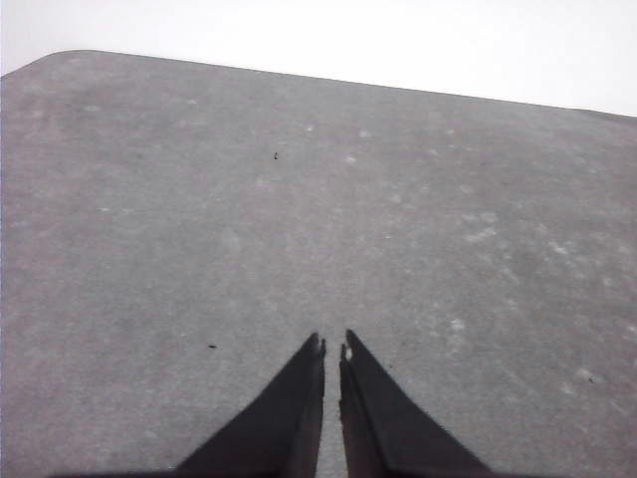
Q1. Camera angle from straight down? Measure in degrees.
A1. 54°

